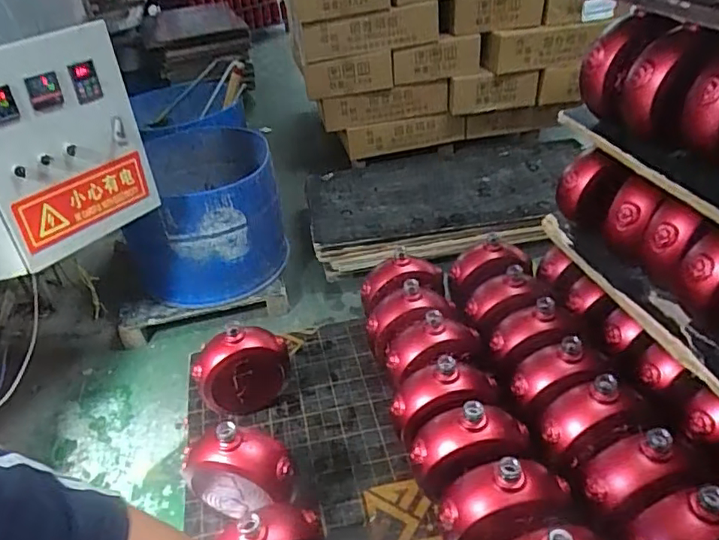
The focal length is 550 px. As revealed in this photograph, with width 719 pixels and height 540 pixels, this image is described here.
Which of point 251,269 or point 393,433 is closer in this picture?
point 393,433

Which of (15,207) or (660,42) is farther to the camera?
(15,207)

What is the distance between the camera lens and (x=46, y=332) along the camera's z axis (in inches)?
77.42

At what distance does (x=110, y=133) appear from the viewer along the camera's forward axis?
130.0cm

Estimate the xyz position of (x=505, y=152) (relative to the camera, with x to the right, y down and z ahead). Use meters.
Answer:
(0.613, -0.497, 2.385)

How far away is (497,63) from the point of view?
2.427m

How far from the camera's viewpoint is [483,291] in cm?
87.0

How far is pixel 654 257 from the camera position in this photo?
2.374 ft

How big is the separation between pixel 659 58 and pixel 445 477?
1.779 ft

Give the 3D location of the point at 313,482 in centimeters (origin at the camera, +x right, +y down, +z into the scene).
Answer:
(-6.3, 28.9, 75.0)

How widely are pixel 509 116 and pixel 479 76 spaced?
0.261m

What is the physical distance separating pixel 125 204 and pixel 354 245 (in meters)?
0.789

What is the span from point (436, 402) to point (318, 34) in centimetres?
182.9

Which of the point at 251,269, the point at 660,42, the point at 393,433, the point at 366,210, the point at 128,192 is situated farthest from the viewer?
the point at 366,210

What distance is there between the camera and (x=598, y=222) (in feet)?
2.791

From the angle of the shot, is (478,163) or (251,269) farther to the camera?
(478,163)

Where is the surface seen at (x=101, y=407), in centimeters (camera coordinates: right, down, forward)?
(-80.4, 42.8, 167.3)

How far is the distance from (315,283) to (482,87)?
1150 millimetres

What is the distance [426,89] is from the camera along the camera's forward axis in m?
2.393

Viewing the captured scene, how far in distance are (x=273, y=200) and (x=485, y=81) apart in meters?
1.257

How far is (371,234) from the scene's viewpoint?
1.948 metres

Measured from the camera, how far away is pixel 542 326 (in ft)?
2.545

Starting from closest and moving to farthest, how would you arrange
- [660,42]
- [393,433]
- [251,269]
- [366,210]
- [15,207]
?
1. [660,42]
2. [393,433]
3. [15,207]
4. [251,269]
5. [366,210]
